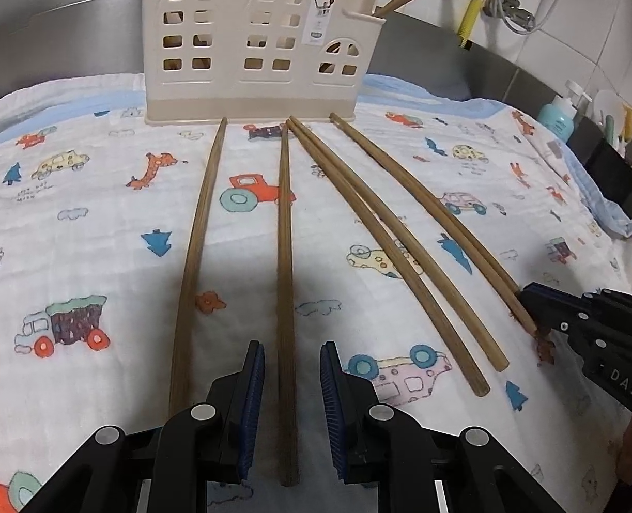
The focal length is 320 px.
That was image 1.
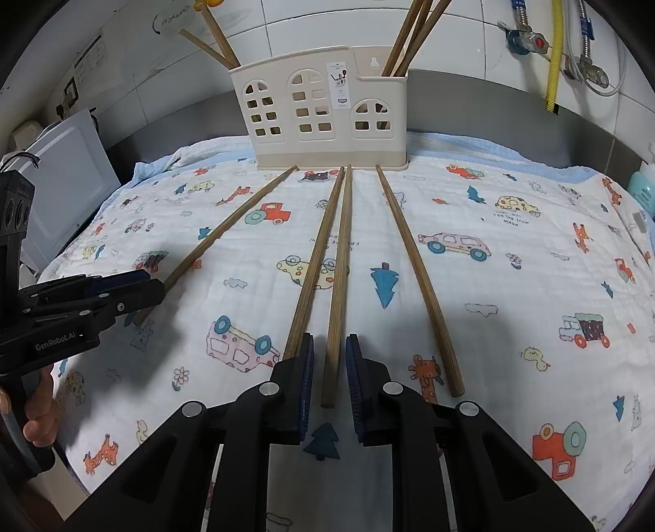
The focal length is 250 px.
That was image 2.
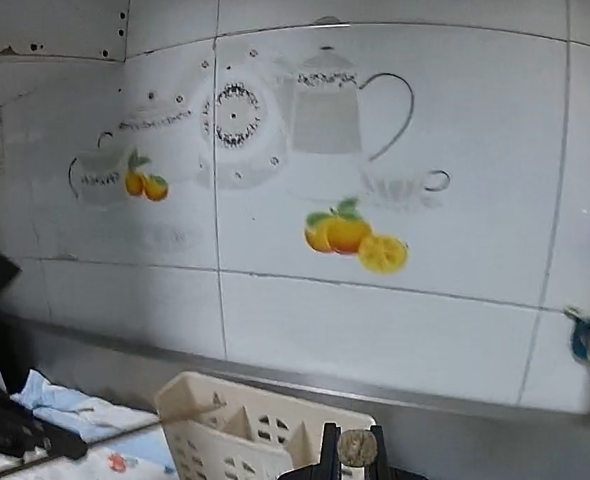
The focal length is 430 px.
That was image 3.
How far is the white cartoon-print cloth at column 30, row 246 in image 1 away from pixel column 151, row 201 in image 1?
8.1 cm
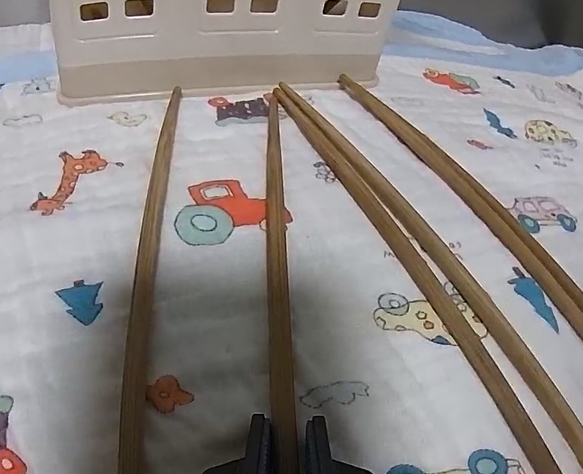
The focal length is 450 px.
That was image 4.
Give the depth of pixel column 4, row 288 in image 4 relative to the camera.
13.7 cm
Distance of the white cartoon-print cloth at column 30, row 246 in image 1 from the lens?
12.5 cm
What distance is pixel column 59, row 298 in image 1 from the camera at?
11.4 cm
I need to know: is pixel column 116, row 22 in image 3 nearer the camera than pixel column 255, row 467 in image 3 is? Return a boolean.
False
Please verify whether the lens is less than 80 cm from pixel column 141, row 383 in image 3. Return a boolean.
True
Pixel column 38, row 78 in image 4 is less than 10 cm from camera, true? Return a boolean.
False
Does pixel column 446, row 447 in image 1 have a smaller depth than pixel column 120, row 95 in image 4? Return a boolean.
True
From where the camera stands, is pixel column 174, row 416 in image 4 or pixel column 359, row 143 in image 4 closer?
Pixel column 174, row 416 in image 4
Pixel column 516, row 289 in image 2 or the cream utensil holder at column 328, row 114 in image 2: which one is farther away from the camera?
The cream utensil holder at column 328, row 114 in image 2
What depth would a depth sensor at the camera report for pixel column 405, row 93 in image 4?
27.8 cm
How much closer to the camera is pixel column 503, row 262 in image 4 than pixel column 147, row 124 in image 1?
3.5 cm
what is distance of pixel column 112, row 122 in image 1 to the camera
21.4 cm
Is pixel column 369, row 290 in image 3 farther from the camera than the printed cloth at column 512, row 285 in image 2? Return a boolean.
True
